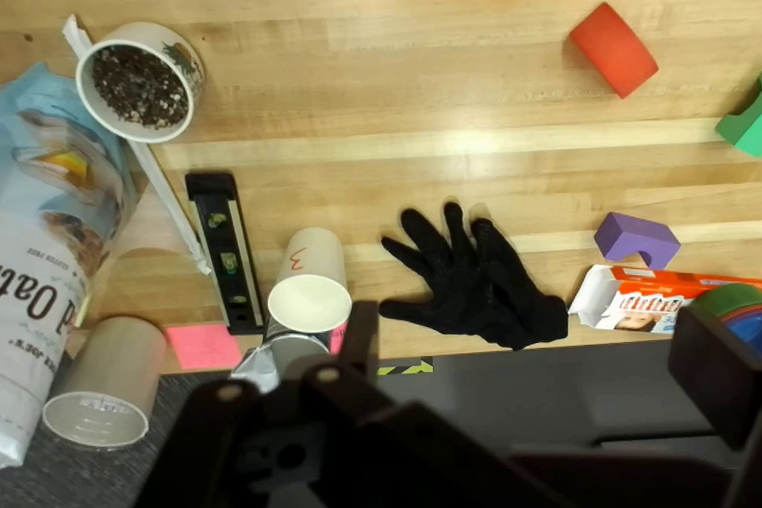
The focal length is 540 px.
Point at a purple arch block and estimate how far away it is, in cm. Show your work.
Location: (637, 236)
Endpoints: (595, 232), (676, 252)
Size in pixels = sqrt((676 - 595)^2 + (252 - 232)^2) = 83 px
True size ≈ 8.9 cm
Distance from the camera = focal length * true size / size in pixels = 540 * 8.9 / 83 = 57.9 cm
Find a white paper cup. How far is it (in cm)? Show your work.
Location: (316, 257)
Endpoints: (299, 332), (335, 235)
Size in pixels = sqrt((335 - 299)^2 + (332 - 235)^2) = 103 px
True size ≈ 10.7 cm
Distance from the camera = focal length * true size / size in pixels = 540 * 10.7 / 103 = 56.1 cm
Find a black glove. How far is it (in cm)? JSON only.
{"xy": [465, 286], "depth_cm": 59.4}
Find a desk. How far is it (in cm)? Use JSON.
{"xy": [399, 161], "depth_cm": 52.7}
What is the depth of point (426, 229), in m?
0.566
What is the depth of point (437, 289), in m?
0.603
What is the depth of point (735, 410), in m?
0.128
